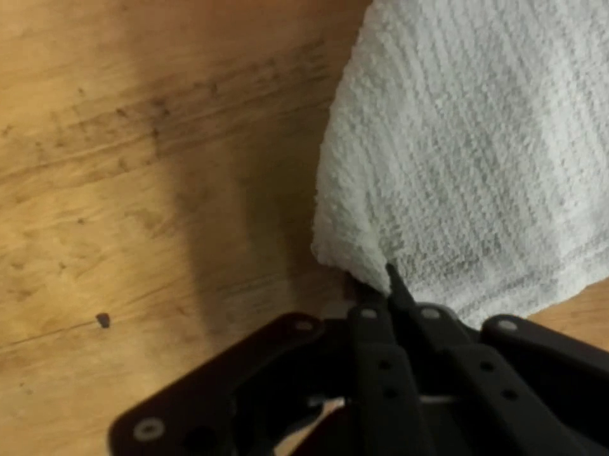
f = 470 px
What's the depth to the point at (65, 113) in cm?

Depth: 14.0 cm.

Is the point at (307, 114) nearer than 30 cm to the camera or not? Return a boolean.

true

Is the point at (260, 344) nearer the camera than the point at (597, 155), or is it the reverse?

The point at (260, 344), it seems.

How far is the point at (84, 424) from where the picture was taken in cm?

18.3 cm, roughly.

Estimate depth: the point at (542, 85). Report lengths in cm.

The point at (542, 85) sits about 14.8 cm away.

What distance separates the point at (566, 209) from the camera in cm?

Somewhere near 16.4 cm.

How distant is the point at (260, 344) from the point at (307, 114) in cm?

About 7.5 cm.

